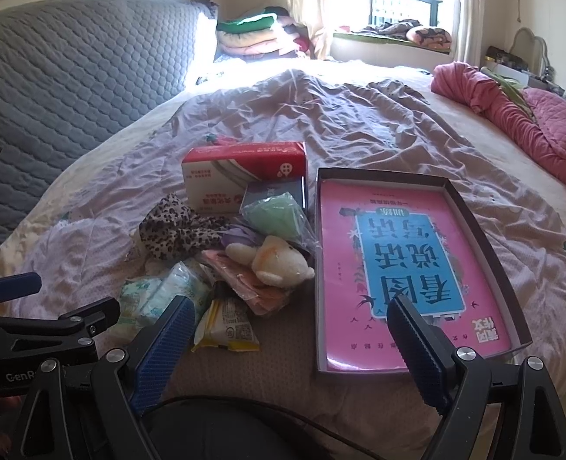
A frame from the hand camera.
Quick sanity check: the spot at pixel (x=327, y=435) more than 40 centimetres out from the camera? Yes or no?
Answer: no
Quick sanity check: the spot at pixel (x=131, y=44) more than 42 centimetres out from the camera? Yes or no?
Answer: yes
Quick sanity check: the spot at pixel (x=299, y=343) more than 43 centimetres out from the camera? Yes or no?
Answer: no
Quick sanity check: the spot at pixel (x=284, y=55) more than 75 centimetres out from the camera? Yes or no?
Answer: yes
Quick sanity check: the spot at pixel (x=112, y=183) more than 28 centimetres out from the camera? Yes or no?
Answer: yes
